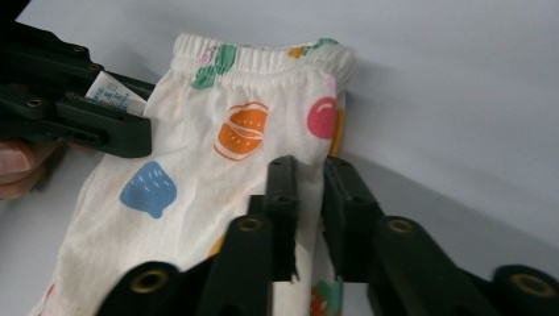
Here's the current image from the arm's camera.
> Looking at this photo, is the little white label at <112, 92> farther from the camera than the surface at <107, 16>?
no
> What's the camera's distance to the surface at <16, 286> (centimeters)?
17.6 cm
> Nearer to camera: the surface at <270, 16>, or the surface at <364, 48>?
the surface at <364, 48>
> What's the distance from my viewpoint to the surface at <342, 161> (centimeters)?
8.8 cm
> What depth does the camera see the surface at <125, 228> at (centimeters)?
12.7 cm
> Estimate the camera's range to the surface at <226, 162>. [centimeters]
11.1 cm
